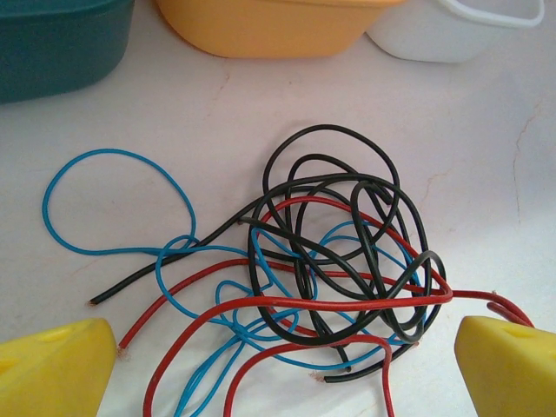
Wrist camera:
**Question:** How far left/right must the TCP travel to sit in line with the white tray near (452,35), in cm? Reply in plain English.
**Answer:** About 12.7cm to the right.

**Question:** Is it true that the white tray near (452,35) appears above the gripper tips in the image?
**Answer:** Yes.

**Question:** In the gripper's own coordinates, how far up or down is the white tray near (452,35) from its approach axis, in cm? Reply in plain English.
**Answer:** Shift 7.9cm up to line up.

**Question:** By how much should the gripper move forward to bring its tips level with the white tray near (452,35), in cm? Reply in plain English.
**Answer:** Around 21.5cm forward.

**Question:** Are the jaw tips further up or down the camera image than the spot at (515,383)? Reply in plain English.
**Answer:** In the camera image, the jaw tips appear further up.

